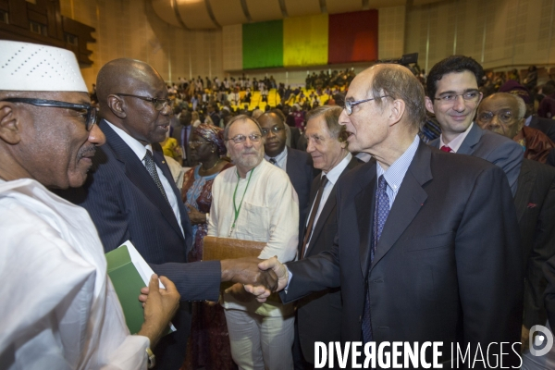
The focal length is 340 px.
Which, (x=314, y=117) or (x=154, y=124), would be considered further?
(x=314, y=117)

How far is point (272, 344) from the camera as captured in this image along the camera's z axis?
8.94 feet

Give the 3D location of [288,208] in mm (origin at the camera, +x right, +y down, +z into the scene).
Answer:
(86, 190, 2779)

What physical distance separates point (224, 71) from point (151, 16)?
216 inches

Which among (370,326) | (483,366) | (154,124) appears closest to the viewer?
(483,366)

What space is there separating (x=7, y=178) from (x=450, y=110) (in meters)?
2.53

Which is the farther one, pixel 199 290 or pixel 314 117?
pixel 314 117

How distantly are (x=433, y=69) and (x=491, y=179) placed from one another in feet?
4.68

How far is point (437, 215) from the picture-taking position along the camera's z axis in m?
1.54

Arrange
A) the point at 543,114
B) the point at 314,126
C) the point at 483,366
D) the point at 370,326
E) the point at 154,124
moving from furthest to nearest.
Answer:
the point at 543,114
the point at 314,126
the point at 154,124
the point at 370,326
the point at 483,366

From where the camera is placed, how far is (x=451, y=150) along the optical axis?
2.54m

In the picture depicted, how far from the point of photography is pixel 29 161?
3.79 feet

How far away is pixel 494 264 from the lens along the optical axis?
58.4 inches

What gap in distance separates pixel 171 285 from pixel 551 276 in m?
1.65

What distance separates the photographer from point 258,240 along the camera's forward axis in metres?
2.85

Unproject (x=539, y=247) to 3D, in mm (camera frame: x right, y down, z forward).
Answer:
(2450, 583, 3219)

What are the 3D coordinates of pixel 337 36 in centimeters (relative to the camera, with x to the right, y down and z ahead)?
(356, -886, 2056)

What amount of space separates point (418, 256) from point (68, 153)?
1.48 m

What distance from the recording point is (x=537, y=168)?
308 centimetres

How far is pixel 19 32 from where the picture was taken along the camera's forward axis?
12891 millimetres

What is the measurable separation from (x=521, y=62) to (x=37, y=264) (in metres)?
17.4

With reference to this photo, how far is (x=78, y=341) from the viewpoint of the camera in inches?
33.3

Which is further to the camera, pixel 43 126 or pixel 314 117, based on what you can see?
pixel 314 117
